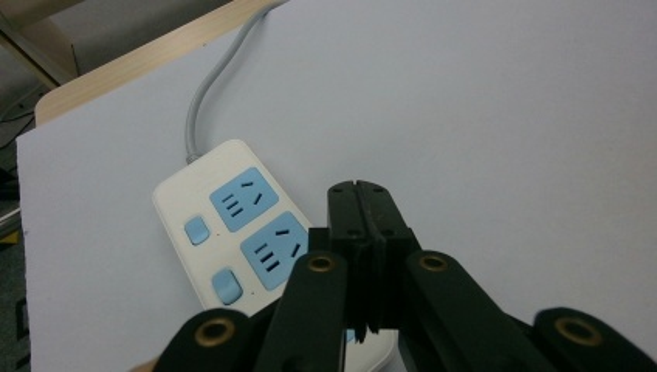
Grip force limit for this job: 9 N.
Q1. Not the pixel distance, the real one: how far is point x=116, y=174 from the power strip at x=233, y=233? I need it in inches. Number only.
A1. 5.8

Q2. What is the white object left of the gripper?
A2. A power strip

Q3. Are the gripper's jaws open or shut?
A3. The gripper's jaws look shut.

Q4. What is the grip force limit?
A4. The grip force limit is 9 N.

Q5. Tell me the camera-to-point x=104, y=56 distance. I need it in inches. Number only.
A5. 61.8

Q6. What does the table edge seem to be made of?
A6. It seems to be made of light-coloured wood.

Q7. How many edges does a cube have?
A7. Twelve edges

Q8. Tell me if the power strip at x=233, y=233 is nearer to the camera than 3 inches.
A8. no

